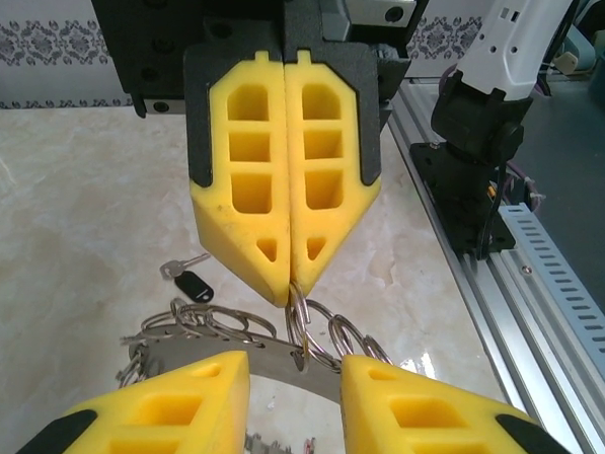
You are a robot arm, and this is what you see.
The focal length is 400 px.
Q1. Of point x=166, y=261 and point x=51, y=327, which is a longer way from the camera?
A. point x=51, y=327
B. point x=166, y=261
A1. B

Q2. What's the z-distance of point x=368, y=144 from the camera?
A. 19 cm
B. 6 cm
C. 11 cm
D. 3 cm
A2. C

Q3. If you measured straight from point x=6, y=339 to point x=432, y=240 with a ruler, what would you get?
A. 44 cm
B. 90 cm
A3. A

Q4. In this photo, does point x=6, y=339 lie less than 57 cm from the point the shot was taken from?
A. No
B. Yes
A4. B

